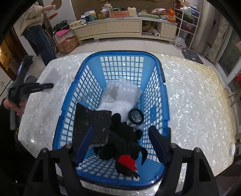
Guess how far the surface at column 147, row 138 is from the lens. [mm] Approximately 201 mm
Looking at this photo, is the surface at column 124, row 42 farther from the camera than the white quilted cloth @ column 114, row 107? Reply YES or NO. YES
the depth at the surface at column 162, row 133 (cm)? Approximately 12.3 cm
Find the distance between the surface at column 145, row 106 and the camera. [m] Approximately 0.256 m
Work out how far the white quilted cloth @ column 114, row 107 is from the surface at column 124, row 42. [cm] Approximately 140.8 cm
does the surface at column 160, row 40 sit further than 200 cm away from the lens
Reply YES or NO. NO
